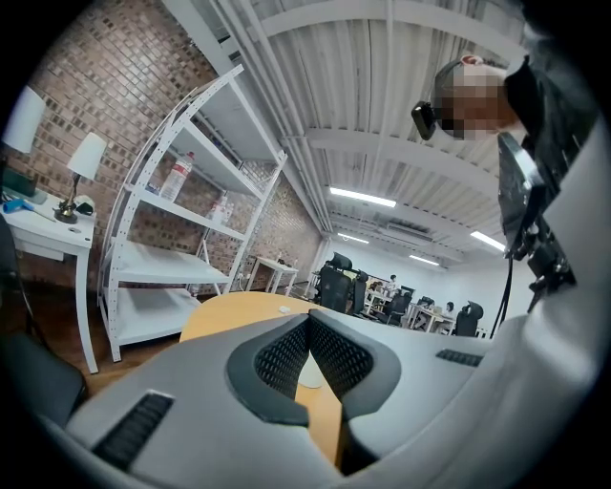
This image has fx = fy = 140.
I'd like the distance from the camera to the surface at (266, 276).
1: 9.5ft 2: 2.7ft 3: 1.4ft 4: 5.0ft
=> 1
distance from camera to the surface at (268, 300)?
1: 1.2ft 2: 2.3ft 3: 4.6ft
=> 2
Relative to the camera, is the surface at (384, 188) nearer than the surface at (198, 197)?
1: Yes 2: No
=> 2
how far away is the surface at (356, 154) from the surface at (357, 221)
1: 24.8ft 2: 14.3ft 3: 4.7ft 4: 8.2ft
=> 4
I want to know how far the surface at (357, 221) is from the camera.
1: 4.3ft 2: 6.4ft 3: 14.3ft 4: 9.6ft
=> 3
